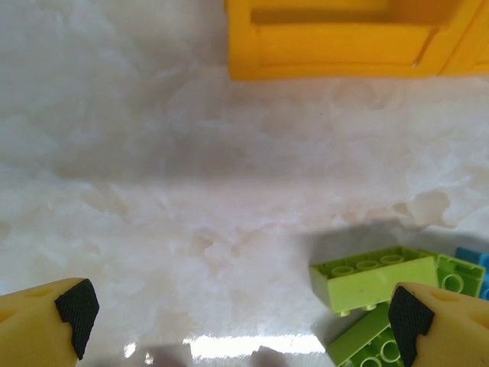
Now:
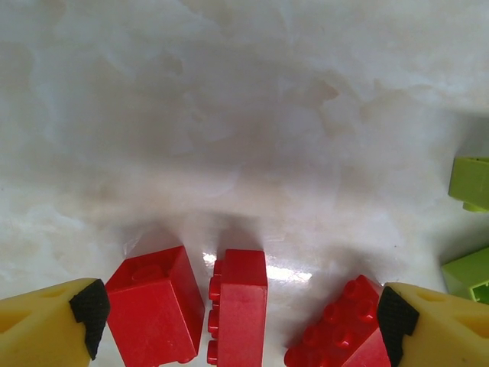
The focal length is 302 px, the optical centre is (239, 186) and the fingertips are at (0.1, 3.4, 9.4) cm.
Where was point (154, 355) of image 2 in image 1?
out of view
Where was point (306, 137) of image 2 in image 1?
[198, 276]
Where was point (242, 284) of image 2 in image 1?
out of view
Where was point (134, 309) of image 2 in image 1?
out of view
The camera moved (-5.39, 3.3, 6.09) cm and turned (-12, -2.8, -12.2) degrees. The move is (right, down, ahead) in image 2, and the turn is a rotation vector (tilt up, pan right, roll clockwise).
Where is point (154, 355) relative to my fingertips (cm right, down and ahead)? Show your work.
Match in image 1: out of view, so can't triangulate
Depth by eye ~ 12.6 cm
Right of the camera = (x - centre x) * depth / focal length = (154 - 239) * 12.6 / 302 = -3.5 cm
Down from the camera = (y - centre y) * depth / focal length = (355 - 186) * 12.6 / 302 = 7.1 cm
Offset = (right, down, depth) - fingertips = (-3.5, 7.1, 12.6) - (0.1, 3.4, 9.4) = (-3.6, 3.7, 3.2) cm
Between the fingers? no
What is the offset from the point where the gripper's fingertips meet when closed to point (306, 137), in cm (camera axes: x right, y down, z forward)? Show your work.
Match in image 1: (198, 276)
Lens distortion: small
Without the rotation = (198, 276) rotated by (12, 2.8, 12.2) degrees = (203, 202)
Parallax in x = 203 - 306 = -103 px
Pixels from centre = 203 - 239 = -36 px
Depth = (focal length * move right - pixels from centre * move ahead) / parallax = (302 * (-5.39) - (-36) * 6.09) / (-103) = (-1627.78 - (-219.24)) / (-103) = -1408.54 / (-103) = 13.7 cm
Right of the camera = (x - centre x) * depth / focal length = (306 - 239) * 13.7 / 302 = 3.0 cm
Down from the camera = (y - centre y) * depth / focal length = (137 - 186) * 13.7 / 302 = -2.2 cm
Offset = (right, down, depth) - fingertips = (3.0, -2.2, 13.7) - (0.1, 3.4, 9.4) = (2.9, -5.6, 4.3) cm
Between the fingers? no
